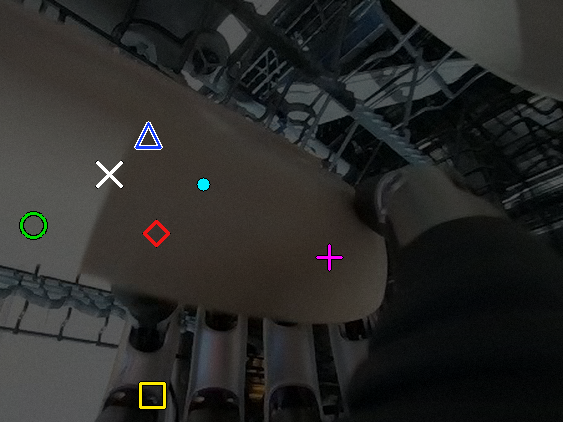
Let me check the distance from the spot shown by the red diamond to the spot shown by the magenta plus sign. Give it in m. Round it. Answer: About 0.04 metres
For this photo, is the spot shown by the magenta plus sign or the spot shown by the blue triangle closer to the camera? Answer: The spot shown by the blue triangle
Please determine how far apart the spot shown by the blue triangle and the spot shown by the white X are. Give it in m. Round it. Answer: About 0.01 metres
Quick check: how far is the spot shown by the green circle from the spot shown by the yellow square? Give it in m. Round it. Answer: About 0.05 metres
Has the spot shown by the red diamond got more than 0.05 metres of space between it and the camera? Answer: Yes
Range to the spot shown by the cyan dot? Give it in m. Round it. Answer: About 0.08 metres
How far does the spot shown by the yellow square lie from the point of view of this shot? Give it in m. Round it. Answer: About 0.09 metres
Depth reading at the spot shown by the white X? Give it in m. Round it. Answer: About 0.07 metres
